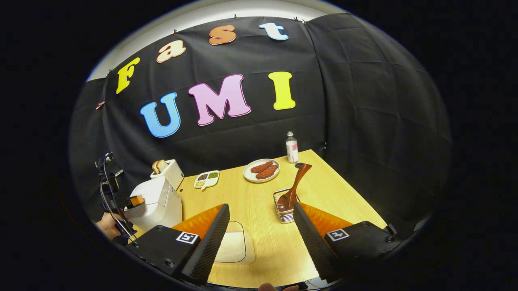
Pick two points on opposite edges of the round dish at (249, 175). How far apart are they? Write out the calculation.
Actual span ~ 19.8 cm
Edge pixels: (243, 170), (279, 170)
Span in the image = 279 - 243 = 36 px
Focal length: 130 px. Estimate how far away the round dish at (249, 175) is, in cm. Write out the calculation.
Depth = focal length * actual span / span in the image = 130 * 19.8 / 36 = 71.5 cm
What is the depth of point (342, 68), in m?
0.592
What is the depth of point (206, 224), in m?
0.089
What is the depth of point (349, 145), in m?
0.751
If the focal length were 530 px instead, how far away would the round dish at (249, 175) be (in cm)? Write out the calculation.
Depth = focal length * actual span / span in the image = 530 * 19.8 / 36 = 291.5 cm
